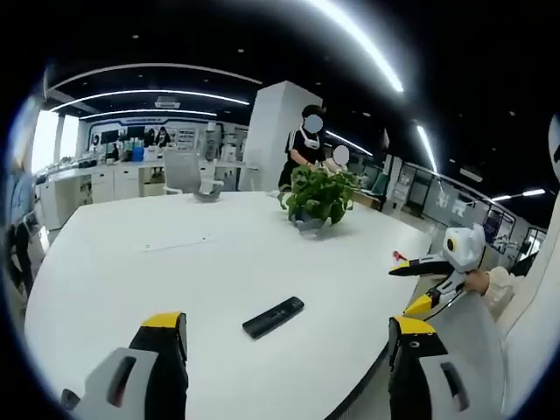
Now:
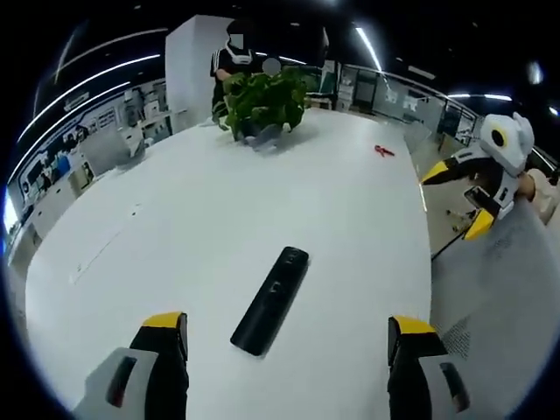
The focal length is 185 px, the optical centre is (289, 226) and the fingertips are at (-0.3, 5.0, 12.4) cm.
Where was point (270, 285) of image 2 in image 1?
[277, 310]
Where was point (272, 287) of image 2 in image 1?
[278, 312]
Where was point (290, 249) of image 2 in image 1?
[296, 298]
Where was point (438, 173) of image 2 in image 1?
[400, 268]
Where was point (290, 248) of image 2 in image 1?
[295, 297]
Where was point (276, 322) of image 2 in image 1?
[268, 328]
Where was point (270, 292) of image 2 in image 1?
[275, 313]
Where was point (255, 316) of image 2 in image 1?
[262, 320]
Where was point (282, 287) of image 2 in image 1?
[282, 313]
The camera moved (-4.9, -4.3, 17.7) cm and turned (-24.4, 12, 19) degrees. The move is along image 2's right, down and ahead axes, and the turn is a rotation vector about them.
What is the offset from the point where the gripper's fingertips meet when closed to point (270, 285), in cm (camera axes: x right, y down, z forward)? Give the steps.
In image 1: (277, 310)
Lens distortion: too large to triangulate
Depth by eye ≈ 21.1 cm
Right of the camera ≈ -2.3 cm
Down from the camera ≈ 7.0 cm
From the fingertips = (right, down, depth) - fingertips = (-2.3, 7.0, 21.1) - (-0.3, 5.0, 12.4) = (-2.0, 2.0, 8.7) cm
Between the fingers? no
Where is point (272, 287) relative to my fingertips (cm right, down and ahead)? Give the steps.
In image 1: (278, 312)
Lens distortion: too large to triangulate
Depth by eye ≈ 20.9 cm
Right of the camera ≈ -2.0 cm
Down from the camera ≈ 7.2 cm
From the fingertips = (right, down, depth) - fingertips = (-2.0, 7.2, 20.9) - (-0.3, 5.0, 12.4) = (-1.7, 2.2, 8.5) cm
Between the fingers? no
